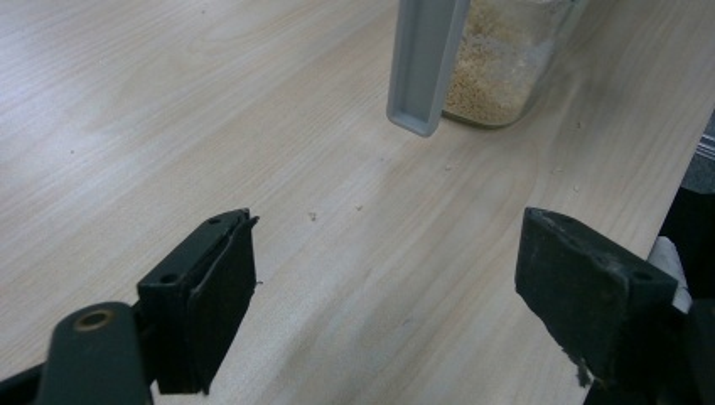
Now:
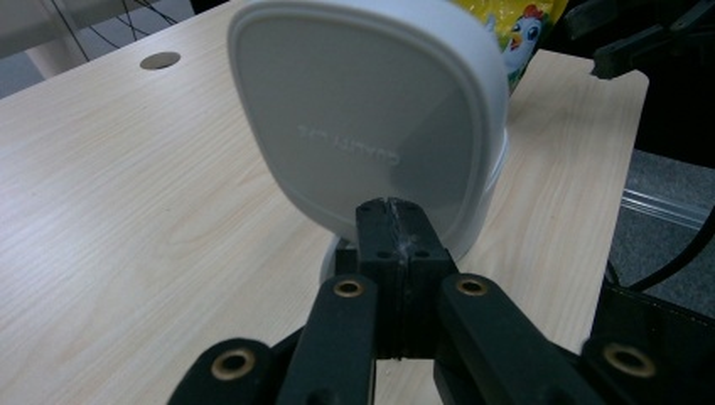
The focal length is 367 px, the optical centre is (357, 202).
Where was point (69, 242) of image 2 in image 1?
[98, 32]
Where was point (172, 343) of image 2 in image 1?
[208, 123]
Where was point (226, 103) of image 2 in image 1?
out of view
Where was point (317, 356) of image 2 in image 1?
on the gripper
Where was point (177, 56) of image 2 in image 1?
out of view
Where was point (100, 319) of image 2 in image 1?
[131, 98]
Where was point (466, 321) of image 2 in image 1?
on the gripper
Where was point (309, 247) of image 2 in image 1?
[362, 53]
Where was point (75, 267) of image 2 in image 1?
[104, 53]
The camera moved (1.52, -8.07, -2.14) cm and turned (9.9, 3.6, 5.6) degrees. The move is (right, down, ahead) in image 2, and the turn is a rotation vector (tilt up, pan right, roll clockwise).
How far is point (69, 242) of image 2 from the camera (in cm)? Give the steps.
Same point in image 1: (98, 32)
Lens distortion: small
Corrected for the turn = (98, 32) rotated by (-9.9, -3.6, -5.6) degrees = (66, 124)
Disparity in y = 124 - 242 = -118 px
Pixels from centre = 124 - 202 = -78 px
Depth = (focal length * move down - pixels from centre * move ahead) / disparity = (367 * (-8.07) - (-78) * (-2.14)) / (-118) = (-2961.69 - 166.92) / (-118) = -3128.61 / (-118) = 26.5 cm
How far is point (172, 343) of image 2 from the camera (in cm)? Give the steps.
Same point in image 1: (208, 123)
Lens distortion: small
Corrected for the turn = (208, 123) rotated by (-9.9, -3.6, -5.6) degrees = (179, 202)
Disparity in y = 202 - 343 = -141 px
Pixels from centre = 202 - 202 = 0 px
Depth = (focal length * move down - pixels from centre * move ahead) / disparity = (367 * (-8.07) - 0 * (-2.14)) / (-141) = (-2961.69 - 0) / (-141) = -2961.69 / (-141) = 21.0 cm
